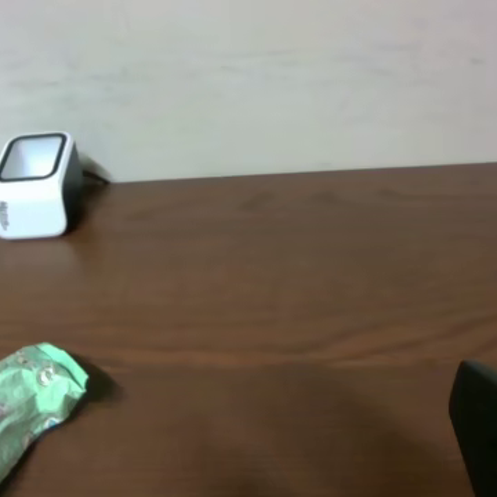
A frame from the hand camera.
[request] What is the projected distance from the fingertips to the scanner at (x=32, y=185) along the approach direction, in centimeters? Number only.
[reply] 37.3
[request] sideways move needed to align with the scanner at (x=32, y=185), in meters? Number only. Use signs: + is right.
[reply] -0.193
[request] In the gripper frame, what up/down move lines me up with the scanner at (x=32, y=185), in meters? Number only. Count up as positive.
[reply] -0.063
